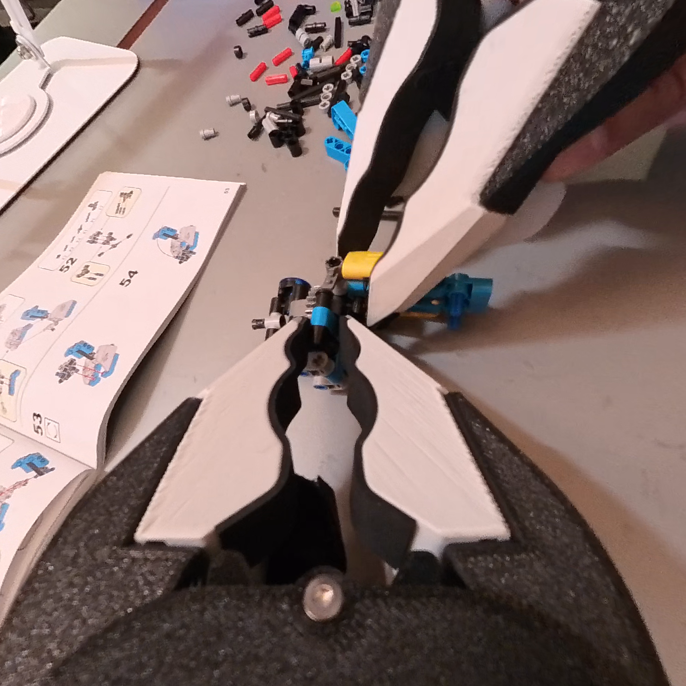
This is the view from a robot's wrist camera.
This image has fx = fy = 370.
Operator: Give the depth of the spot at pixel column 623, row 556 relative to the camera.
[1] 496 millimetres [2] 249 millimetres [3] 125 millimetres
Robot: 3
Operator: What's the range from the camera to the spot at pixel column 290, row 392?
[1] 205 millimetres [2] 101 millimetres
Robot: 2
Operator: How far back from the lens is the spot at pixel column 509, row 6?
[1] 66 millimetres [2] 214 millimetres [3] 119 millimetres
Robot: 3
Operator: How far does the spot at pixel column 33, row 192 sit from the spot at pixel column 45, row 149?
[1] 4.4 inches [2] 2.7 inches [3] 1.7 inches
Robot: 3
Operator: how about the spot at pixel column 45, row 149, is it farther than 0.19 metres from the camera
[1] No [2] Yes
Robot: 2
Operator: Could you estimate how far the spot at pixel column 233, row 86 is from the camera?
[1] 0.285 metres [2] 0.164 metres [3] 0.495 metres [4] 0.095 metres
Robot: 1
